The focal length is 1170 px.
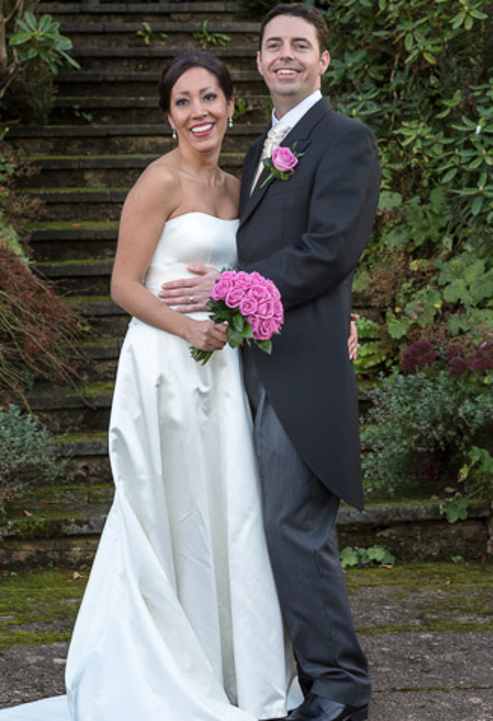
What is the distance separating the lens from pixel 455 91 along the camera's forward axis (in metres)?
6.69

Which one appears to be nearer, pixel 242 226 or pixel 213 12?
pixel 242 226

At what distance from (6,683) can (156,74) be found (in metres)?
5.89

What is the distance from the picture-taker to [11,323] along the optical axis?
561 cm

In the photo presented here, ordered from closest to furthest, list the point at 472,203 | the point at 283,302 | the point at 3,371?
the point at 283,302, the point at 3,371, the point at 472,203

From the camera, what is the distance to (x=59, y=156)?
778 cm

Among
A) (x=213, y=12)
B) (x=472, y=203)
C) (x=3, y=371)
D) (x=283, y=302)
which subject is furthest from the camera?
(x=213, y=12)

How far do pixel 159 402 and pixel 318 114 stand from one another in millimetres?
932

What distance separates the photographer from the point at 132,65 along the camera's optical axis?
886 centimetres

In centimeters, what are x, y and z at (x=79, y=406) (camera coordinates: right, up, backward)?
(-84, -23, -588)

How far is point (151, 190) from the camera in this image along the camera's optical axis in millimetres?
3324

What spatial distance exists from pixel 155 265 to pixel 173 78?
544 millimetres

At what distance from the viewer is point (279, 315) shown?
3.02m

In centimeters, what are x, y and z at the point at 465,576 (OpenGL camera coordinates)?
(91, -89, -484)

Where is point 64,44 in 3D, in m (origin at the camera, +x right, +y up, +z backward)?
(-1.12, 1.94, -7.18)

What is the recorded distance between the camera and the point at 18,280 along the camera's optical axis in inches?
226

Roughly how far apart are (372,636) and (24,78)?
4958mm

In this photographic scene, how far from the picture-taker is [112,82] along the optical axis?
8.56m

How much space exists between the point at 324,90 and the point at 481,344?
8.97 ft

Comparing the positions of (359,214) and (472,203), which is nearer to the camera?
(359,214)

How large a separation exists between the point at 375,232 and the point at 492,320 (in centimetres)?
132

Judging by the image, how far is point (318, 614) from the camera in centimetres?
325

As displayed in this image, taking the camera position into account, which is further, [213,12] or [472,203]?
[213,12]
